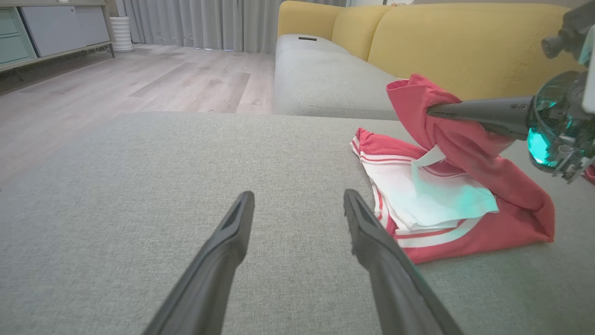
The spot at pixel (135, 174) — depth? Approx. 0.264 meters
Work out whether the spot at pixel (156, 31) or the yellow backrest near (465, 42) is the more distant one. The spot at pixel (156, 31)
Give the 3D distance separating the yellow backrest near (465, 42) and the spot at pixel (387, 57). Approx. 0.595 meters
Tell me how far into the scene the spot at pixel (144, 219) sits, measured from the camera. Approx. 0.214 meters
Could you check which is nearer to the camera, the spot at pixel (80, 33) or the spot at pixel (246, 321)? The spot at pixel (246, 321)
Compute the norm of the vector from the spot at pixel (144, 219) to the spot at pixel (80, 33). Approx. 2.738 meters
